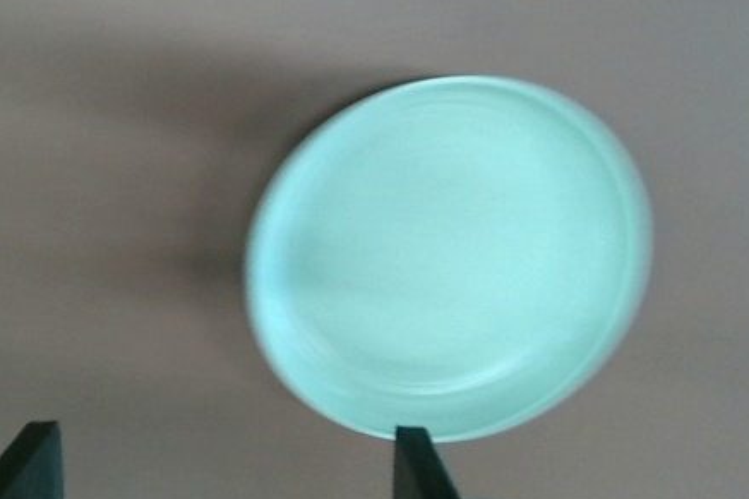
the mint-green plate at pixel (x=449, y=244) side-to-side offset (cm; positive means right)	+10
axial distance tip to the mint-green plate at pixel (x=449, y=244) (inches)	7
